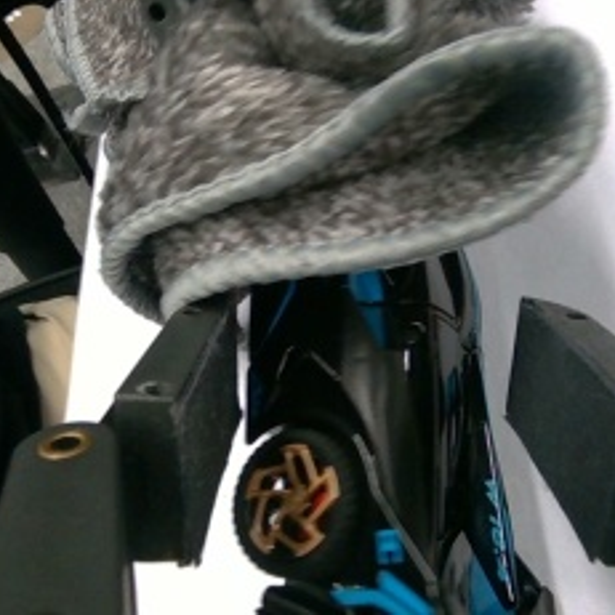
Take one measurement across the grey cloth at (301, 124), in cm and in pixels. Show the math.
Actual span ≈ 7.2 cm
Edge pixels: (114, 168), (594, 58)
Span in pixels = √((594 - 114)² + (168 - 58)²) = 492 px
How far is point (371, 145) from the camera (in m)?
0.079
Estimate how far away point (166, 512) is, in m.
0.070
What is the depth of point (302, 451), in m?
0.079
